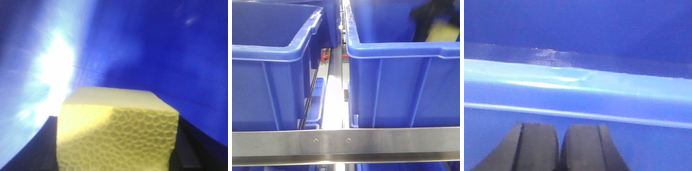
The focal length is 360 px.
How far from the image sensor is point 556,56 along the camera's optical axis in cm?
48.5

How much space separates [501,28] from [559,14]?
8.1 cm

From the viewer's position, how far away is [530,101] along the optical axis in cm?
15.1

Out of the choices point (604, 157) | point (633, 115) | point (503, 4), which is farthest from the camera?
point (503, 4)

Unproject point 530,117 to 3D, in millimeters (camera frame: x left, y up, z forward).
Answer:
(20, -14, 158)

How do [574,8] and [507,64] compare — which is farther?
[574,8]

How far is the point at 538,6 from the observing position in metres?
0.467

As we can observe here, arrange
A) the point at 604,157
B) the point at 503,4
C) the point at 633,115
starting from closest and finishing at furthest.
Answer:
the point at 604,157 < the point at 633,115 < the point at 503,4

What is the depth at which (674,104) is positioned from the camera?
0.166 m

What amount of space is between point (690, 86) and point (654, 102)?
0.020m

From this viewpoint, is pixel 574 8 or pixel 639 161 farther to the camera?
pixel 574 8

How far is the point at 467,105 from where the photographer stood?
0.154 m

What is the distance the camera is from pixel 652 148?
17.6 cm

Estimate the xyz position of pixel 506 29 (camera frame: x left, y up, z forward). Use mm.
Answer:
(95, 75, 479)

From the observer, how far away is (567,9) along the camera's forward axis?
0.471 meters

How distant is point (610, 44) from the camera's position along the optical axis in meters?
0.499

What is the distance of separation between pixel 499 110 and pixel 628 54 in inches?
13.96

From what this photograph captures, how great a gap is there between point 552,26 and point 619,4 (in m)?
0.092

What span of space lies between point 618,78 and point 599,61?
1.079 ft

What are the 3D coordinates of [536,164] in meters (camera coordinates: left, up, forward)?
(0.011, -0.021, 0.097)

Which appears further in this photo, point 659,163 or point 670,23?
point 670,23

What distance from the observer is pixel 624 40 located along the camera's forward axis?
0.496 metres

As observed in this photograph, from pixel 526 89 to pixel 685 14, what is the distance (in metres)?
0.380
